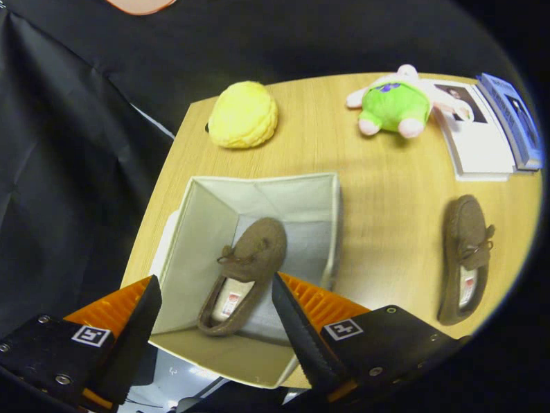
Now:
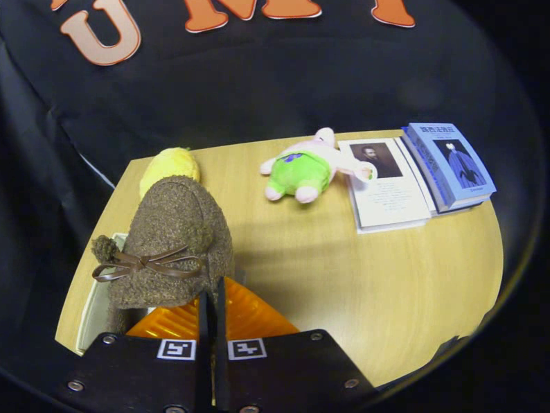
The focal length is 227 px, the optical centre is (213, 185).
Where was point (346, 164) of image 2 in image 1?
[444, 100]
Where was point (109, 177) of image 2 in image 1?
[166, 126]
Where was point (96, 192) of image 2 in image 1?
[154, 143]
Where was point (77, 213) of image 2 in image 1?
[136, 166]
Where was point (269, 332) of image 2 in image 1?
on the gripper
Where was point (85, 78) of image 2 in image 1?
[125, 32]
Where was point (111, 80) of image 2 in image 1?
[155, 27]
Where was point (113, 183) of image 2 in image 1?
[171, 131]
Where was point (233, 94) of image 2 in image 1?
[300, 25]
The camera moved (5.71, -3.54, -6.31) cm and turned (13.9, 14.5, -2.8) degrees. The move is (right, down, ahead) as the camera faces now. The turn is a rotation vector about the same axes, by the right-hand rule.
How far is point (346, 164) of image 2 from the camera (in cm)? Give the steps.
Same point in image 1: (444, 100)
Lens distortion: too large to triangulate
Estimated depth ≈ 35.8 cm
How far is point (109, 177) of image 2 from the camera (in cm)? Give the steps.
Same point in image 1: (166, 126)
Lens distortion: too large to triangulate
Estimated depth ≈ 101.4 cm
